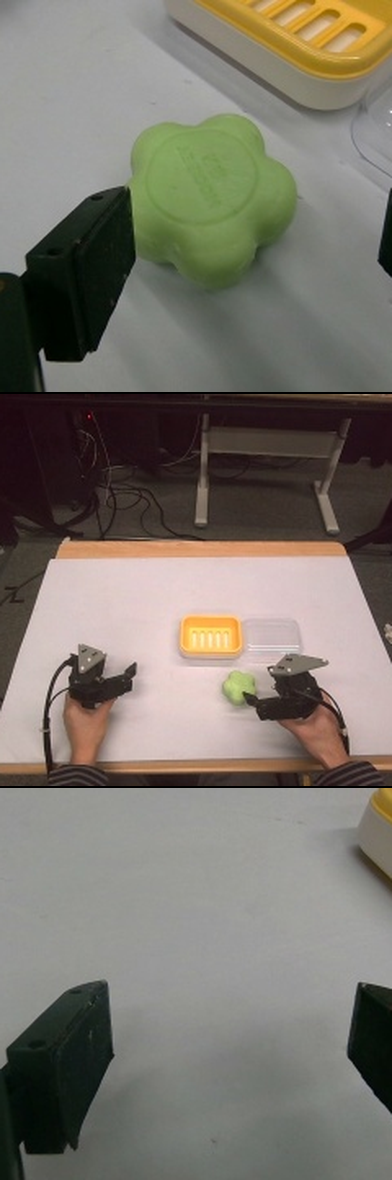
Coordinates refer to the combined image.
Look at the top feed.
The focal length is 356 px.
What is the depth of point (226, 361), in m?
0.124
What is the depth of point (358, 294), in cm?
13.4
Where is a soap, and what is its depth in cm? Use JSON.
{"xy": [211, 196], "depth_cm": 11.7}
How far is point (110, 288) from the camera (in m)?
0.078
